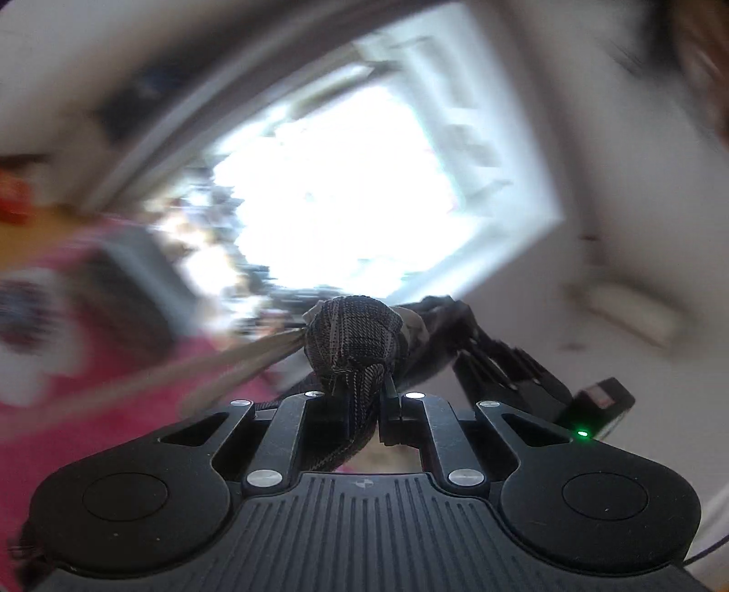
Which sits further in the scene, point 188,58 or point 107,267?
point 188,58

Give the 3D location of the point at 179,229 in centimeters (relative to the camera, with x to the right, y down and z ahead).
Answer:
(-138.1, -50.9, 221.9)

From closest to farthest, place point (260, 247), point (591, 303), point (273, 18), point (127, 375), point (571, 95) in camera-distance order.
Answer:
point (127, 375) → point (273, 18) → point (571, 95) → point (591, 303) → point (260, 247)

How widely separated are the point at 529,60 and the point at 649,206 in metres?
1.158

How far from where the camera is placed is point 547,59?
143.1 centimetres

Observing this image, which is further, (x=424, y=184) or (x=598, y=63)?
(x=424, y=184)

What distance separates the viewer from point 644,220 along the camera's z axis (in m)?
1.551

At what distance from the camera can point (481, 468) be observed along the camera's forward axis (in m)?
0.065

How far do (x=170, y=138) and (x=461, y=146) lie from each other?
246.0 cm

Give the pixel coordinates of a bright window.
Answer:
[356, 191]

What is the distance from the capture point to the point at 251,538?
1.81 inches

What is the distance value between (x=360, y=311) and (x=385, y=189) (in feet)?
9.295

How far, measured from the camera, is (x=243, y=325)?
2.342 metres

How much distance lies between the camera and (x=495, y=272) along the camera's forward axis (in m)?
2.036

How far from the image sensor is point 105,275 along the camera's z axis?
45.2 centimetres

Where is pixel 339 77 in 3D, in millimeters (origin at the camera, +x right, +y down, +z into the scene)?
(-175, -1479, 1928)

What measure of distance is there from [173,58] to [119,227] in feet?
3.768

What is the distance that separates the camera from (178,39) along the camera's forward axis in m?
0.946
